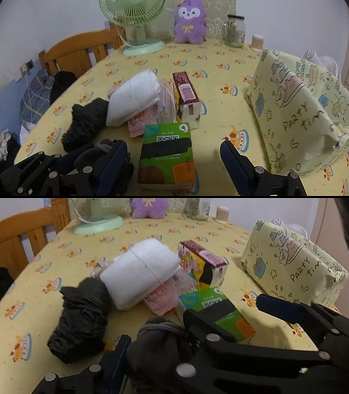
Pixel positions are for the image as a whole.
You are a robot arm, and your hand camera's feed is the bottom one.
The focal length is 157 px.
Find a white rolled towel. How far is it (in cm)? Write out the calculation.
Location: (141, 271)
Endpoints: (109, 293), (169, 248)
Apparent size = √((169 − 109)² + (293 − 248)²) = 75 px
Actual size ≈ 8.7 cm
Depth = focal length × actual size / apparent size = 157 × 8.7 / 75 = 18.2 cm
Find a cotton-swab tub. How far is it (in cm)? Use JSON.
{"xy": [222, 214], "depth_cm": 53.5}
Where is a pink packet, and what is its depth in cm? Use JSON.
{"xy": [161, 299], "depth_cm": 17.7}
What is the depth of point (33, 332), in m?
0.135
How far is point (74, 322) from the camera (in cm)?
11.6
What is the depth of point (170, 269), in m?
0.170
